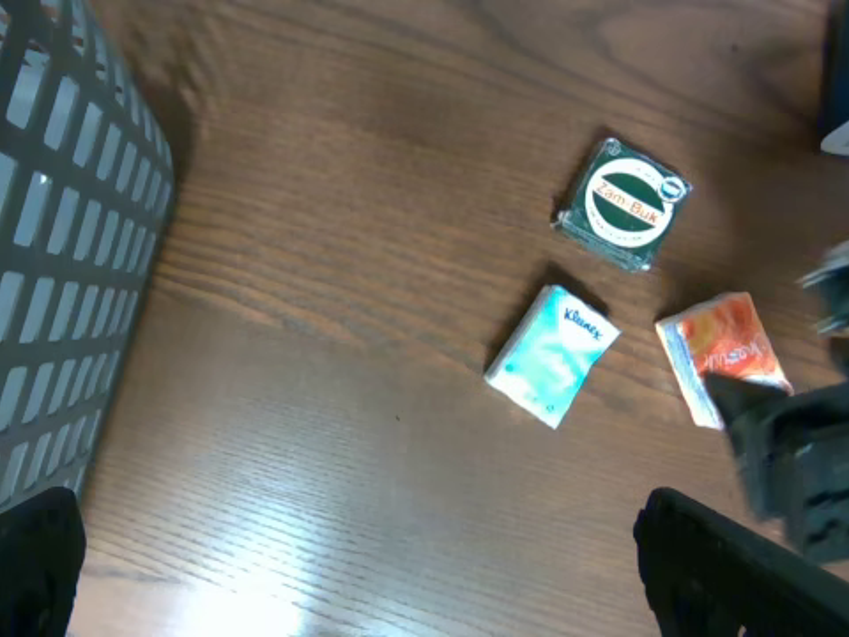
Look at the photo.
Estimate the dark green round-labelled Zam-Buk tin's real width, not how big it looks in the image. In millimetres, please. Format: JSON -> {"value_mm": 63}
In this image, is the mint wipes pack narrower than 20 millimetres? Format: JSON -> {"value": false}
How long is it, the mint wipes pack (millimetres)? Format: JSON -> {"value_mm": 73}
